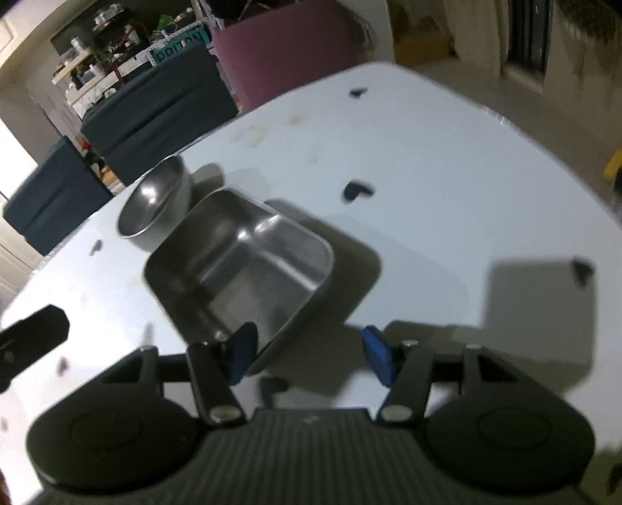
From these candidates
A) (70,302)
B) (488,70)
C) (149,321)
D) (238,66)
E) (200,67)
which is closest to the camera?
(149,321)

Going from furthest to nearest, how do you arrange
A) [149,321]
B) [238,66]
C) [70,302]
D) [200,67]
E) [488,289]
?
[238,66] > [200,67] > [70,302] > [149,321] > [488,289]

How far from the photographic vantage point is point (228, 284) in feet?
0.663

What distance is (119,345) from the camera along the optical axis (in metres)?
0.225

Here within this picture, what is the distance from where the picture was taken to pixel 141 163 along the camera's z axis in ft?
2.092

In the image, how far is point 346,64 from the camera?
1491 mm

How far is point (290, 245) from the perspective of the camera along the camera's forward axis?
0.623 ft

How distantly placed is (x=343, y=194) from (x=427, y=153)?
94 millimetres

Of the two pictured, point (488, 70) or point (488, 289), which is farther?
point (488, 70)

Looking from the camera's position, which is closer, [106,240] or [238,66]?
[106,240]

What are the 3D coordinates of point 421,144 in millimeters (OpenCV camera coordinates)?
(108, -118, 255)

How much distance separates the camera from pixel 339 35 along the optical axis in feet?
4.340

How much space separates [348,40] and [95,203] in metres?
1.655

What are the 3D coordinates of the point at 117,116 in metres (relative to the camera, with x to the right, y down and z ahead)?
(-0.473, -0.360, 0.519)

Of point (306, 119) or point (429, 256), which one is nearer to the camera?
point (429, 256)

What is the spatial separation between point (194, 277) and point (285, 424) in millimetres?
175

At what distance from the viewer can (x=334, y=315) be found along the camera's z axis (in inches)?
7.52

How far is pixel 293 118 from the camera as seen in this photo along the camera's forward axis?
1.085 feet

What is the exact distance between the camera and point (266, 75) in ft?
4.324

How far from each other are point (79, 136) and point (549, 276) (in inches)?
100.61

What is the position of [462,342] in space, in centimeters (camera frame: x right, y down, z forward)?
(9.5, 4.9, 16.0)

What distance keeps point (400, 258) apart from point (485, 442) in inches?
6.54

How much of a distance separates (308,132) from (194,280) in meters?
0.209
